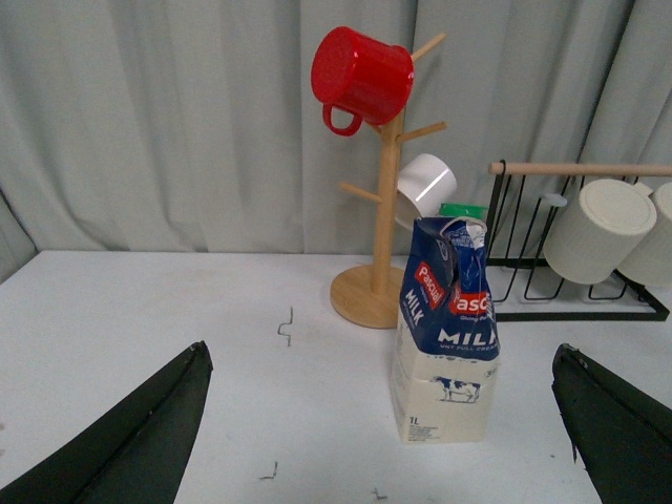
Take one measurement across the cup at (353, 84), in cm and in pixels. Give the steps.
Actual size ≈ 8.9 cm
Edges: (312, 69), (404, 103)
Apparent size = √((404 - 312)² + (103 - 69)²) = 98 px
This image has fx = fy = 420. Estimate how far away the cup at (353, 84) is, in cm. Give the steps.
Distance from the camera = focal length · actual size / apparent size = 420 · 8.9 / 98 = 38.1 cm
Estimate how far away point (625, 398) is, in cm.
7.9
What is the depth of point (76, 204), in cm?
57.2
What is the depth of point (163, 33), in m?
0.447
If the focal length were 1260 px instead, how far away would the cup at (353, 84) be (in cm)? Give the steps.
Distance from the camera = focal length · actual size / apparent size = 1260 · 8.9 / 98 = 114.4 cm
